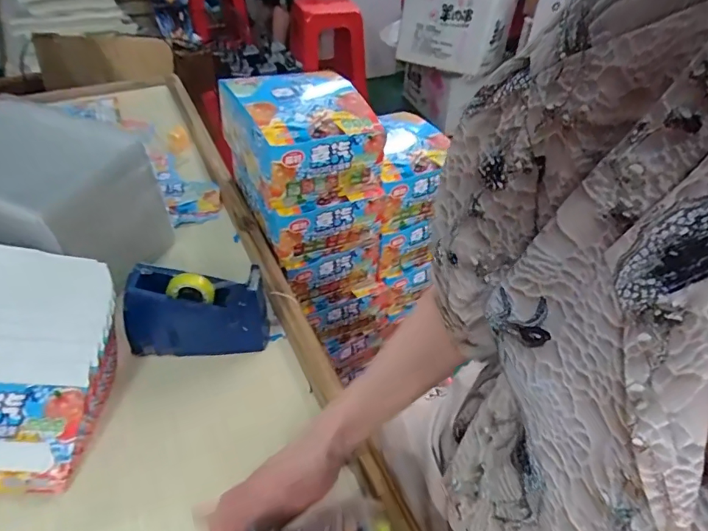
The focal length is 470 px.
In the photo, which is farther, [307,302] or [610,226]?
[307,302]

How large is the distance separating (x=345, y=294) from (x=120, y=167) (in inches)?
13.99

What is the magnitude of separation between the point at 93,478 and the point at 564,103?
1.475 feet

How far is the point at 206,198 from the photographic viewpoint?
674 millimetres

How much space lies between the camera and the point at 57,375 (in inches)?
16.41

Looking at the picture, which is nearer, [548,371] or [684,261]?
[684,261]

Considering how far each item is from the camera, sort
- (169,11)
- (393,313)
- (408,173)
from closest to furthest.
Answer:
1. (408,173)
2. (393,313)
3. (169,11)

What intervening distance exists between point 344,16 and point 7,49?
4.935ft

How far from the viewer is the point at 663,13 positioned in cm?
17.6

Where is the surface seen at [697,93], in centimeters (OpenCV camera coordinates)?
(11.4, -5.7, 15.4)

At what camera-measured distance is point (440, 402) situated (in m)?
0.49

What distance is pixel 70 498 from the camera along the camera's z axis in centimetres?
38.3

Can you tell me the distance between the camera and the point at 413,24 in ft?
5.92

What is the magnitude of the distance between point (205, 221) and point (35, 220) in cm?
24.4

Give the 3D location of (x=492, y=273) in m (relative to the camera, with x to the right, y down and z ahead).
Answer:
(0.078, 0.005, 0.261)

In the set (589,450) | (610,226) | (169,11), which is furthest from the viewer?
(169,11)

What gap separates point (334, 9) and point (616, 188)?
2122mm

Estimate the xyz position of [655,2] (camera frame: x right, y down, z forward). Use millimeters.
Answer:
(114, -100, 177)

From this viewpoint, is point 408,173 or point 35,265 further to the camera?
point 408,173

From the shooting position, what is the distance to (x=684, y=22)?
169 mm

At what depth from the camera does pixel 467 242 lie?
26.3 centimetres

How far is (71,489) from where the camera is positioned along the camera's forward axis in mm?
387

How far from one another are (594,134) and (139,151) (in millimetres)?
474
